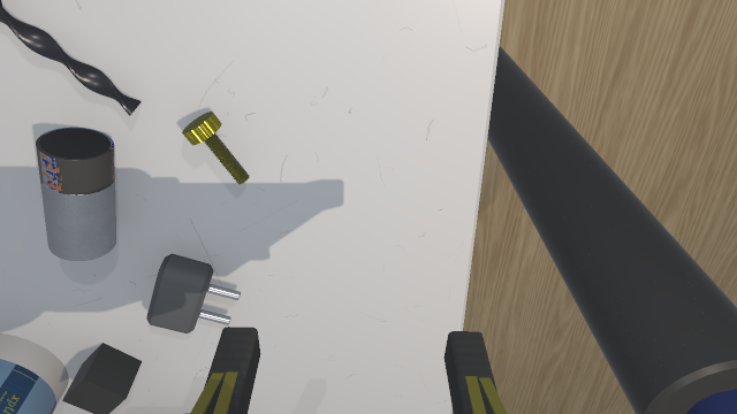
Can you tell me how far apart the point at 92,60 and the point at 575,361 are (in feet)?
4.968

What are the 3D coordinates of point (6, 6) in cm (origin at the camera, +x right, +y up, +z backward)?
(-12.8, 7.1, -17.2)

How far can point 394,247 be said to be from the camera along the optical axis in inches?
9.43

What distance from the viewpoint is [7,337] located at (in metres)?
0.262

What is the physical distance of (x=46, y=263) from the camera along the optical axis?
0.779 feet

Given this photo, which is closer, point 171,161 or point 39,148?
point 39,148

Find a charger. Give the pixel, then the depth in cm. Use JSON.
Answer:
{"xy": [184, 294], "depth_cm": 23.0}

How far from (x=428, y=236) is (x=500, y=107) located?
0.418 m

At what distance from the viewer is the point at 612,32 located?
894 millimetres

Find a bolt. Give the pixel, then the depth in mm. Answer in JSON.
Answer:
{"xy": [206, 132], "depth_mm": 187}

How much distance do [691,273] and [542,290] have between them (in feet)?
3.176

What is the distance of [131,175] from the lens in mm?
212

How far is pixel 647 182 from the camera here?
1081mm

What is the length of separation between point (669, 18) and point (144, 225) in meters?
0.988

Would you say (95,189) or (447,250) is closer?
(95,189)

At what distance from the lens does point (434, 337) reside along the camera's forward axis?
277 millimetres

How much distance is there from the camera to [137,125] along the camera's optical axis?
0.199 m

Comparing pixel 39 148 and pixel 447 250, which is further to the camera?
pixel 447 250

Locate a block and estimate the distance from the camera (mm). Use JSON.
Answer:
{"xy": [103, 381], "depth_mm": 257}

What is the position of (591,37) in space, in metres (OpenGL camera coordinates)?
(0.410, 0.312, -0.897)

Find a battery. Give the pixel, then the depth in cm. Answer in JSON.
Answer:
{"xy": [77, 192], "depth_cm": 18.7}
